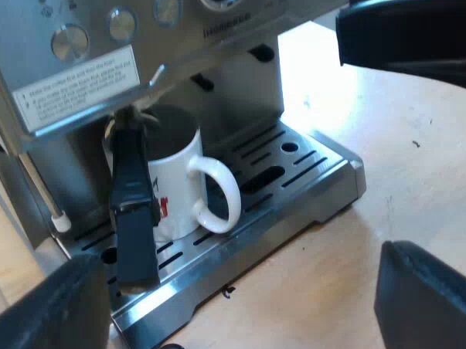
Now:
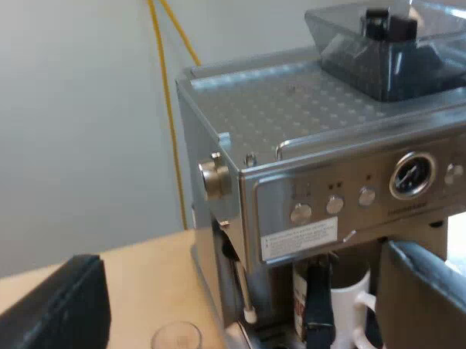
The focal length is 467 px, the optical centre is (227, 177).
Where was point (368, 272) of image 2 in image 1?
[198, 131]
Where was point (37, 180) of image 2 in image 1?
out of view
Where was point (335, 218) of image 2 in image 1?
[129, 47]
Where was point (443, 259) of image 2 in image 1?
[280, 109]
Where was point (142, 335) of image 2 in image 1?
out of view
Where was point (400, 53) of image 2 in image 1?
out of view
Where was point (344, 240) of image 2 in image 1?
[150, 82]
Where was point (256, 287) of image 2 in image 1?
[62, 185]
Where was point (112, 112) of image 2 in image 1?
out of view
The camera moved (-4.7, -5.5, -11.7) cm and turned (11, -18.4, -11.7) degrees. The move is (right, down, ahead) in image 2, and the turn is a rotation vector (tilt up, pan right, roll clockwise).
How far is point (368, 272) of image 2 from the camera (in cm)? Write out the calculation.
Same point in image 1: (198, 131)
Lens distortion: small
With the camera's turn undone = (198, 131) rotated by (-11, 18.4, 11.7) degrees = (351, 232)
Parallax in y = 232 - 272 = -40 px
Pixels from centre = 232 - 177 = 55 px
Depth = (focal length * move down - pixels from centre * move ahead) / parallax = (467 * (-5.5) - 55 * (-11.7)) / (-40) = (-2568.5 - (-643.5)) / (-40) = -1925 / (-40) = 48.1 cm
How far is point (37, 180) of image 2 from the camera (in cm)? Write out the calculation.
Same point in image 1: out of view, so can't triangulate
Depth ≈ 115.0 cm
